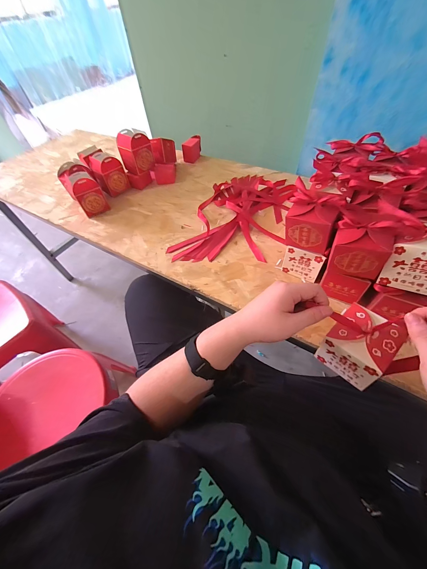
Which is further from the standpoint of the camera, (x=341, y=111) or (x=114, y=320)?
(x=114, y=320)

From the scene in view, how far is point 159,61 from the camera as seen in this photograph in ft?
3.315

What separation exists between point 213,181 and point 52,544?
0.856 metres

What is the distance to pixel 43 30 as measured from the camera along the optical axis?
1118mm

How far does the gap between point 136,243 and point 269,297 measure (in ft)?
1.552

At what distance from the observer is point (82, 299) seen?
1.331 metres

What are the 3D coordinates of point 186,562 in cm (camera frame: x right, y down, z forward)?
(-1.9, 18.9, 15.3)

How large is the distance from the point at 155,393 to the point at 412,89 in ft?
2.962

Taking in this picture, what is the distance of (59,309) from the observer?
1389 mm

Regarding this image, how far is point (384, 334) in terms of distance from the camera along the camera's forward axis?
1.023ft

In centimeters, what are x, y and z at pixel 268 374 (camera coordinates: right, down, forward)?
(11.7, 19.4, 48.2)

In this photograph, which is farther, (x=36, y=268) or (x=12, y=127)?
(x=12, y=127)

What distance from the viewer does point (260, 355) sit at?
1139mm

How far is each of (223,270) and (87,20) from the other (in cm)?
149.3

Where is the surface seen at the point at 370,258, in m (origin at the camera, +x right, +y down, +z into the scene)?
(0.260, -0.043, 0.373)

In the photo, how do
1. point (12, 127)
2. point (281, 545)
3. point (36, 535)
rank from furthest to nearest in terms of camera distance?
point (12, 127) → point (281, 545) → point (36, 535)

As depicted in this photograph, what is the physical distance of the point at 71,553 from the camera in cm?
14.0

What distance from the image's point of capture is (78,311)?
1.325 meters

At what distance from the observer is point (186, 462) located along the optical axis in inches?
8.71

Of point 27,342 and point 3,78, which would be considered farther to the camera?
point 3,78

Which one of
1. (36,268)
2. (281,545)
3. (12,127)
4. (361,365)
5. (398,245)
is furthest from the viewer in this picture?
(12,127)

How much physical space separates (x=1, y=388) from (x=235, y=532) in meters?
0.851

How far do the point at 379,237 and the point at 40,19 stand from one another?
5.840 ft
